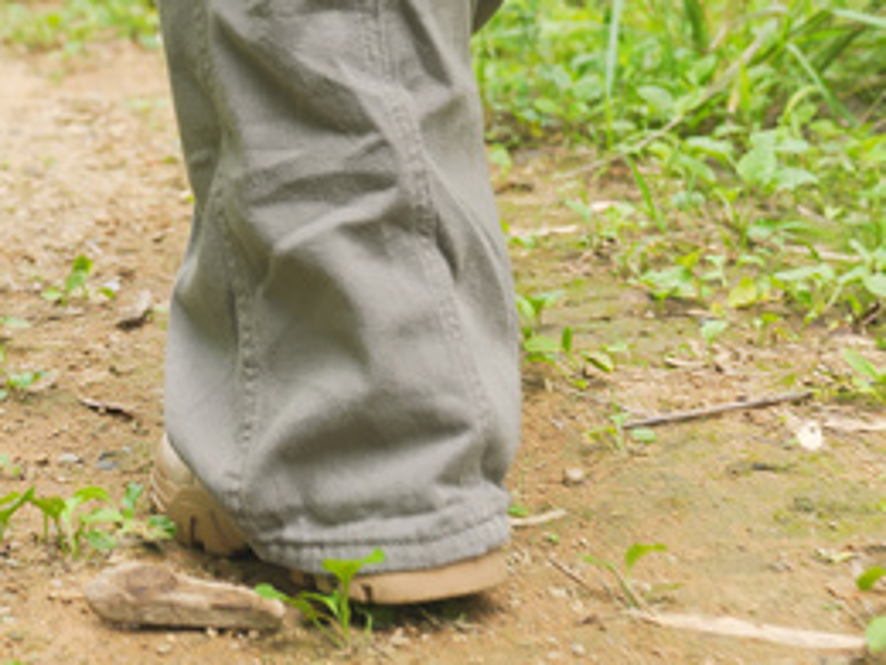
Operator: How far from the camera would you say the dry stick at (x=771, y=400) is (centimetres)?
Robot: approximately 110.5 cm
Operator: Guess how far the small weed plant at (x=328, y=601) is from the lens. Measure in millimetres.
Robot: approximately 834 mm
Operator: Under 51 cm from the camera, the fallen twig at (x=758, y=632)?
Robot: no
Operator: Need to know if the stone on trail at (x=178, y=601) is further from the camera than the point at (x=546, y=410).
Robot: no
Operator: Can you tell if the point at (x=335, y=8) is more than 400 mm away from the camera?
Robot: yes
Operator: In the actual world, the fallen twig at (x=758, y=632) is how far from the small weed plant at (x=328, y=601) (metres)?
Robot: approximately 0.268 m
